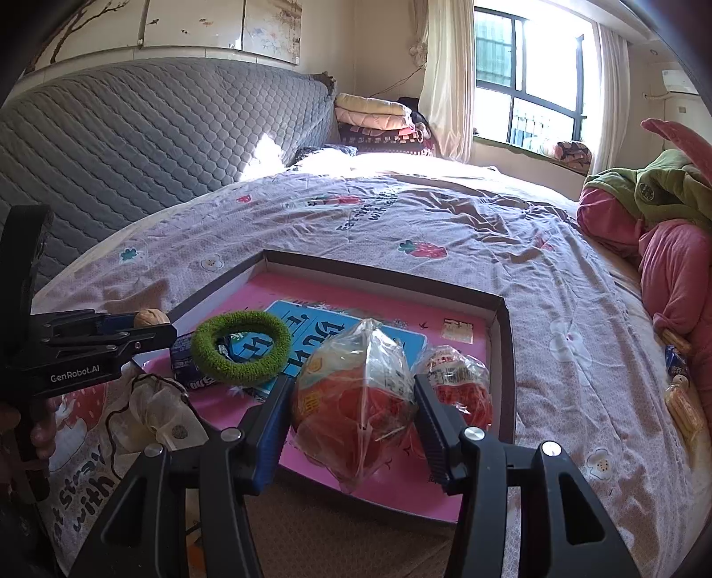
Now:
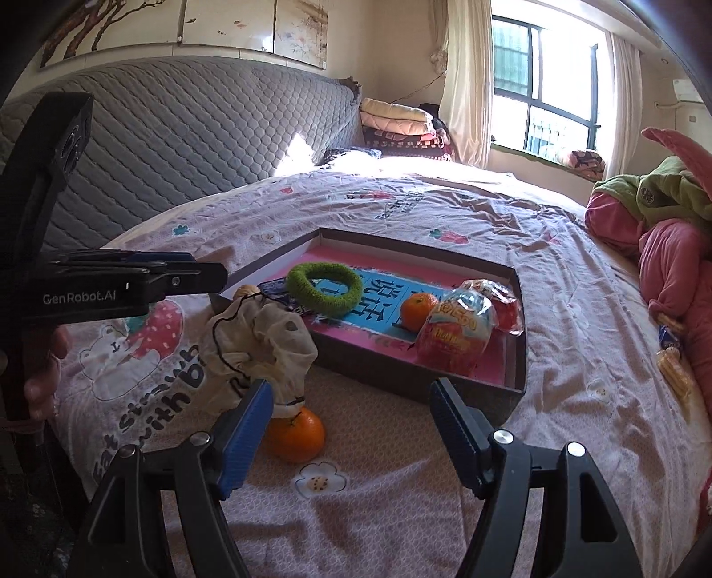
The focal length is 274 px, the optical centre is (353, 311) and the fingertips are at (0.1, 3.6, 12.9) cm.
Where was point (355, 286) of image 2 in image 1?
[280, 343]
